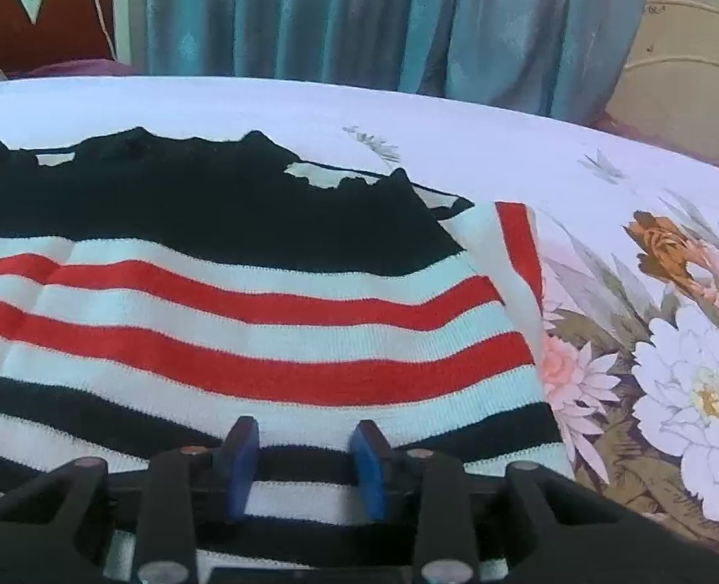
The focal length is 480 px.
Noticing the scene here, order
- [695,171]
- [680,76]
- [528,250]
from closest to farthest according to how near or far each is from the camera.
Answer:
[528,250], [695,171], [680,76]

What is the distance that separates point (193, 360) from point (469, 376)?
103 millimetres

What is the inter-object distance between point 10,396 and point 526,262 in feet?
0.794

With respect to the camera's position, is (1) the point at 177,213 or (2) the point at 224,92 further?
(2) the point at 224,92

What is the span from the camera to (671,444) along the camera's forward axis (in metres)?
0.180

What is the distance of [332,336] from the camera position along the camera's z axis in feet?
0.626

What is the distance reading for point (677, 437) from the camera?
18.3cm

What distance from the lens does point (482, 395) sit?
166mm

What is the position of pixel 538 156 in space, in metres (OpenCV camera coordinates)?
(0.158, -0.120, 0.392)

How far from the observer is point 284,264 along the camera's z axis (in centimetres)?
22.3

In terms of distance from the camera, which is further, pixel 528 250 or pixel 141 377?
pixel 528 250

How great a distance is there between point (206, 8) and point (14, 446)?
1.451 meters

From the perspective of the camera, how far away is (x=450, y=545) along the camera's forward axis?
6.4 centimetres

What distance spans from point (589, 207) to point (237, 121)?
0.927ft

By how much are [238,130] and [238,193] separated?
10.6 cm

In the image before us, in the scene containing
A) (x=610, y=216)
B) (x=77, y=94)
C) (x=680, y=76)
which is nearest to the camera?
(x=610, y=216)

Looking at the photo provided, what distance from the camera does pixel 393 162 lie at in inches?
13.17

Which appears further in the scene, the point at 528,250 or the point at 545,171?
the point at 545,171

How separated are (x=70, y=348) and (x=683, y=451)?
26.9 cm

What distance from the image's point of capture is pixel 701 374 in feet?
0.710

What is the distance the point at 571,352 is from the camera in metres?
0.220

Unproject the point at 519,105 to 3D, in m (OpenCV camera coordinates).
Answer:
(0.475, -0.546, 1.284)

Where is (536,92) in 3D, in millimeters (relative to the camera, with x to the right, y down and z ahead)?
(527, -585, 1266)
